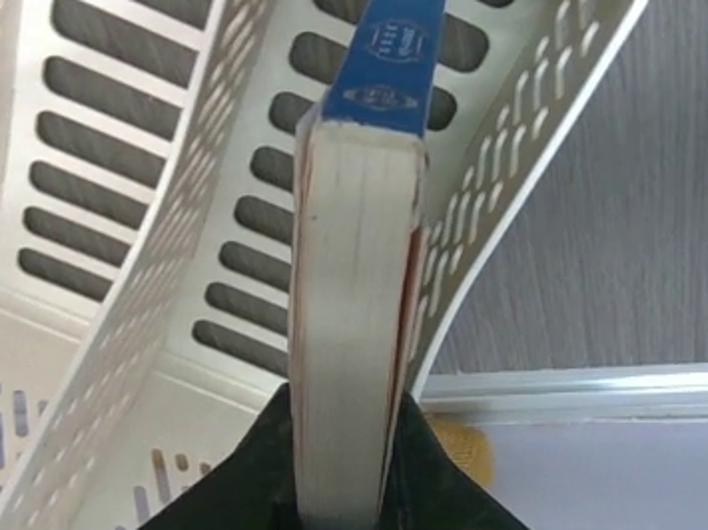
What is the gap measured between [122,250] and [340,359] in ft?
0.934

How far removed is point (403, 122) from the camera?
84mm

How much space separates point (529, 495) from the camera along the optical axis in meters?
0.401

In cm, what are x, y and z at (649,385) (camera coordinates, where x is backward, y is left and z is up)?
(-37.2, -12.8, -5.2)

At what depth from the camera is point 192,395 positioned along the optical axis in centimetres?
35.3

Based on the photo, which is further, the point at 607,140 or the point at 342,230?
the point at 607,140

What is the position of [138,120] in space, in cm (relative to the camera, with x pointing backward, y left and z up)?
(-31.5, 7.8, 5.2)

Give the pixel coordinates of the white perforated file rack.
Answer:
(146, 214)

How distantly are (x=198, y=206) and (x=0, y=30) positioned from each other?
86mm

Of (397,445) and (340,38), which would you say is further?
(340,38)

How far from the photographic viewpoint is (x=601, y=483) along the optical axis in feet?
1.300

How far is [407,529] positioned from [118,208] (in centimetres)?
28.1

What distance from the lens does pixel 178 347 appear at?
363 millimetres

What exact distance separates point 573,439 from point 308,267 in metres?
0.351

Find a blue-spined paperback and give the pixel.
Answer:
[377, 114]

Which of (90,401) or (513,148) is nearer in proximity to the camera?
(513,148)

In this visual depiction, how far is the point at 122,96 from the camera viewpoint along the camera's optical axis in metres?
0.311

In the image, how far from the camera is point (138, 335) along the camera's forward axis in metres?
0.300

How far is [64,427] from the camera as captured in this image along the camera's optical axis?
0.807ft
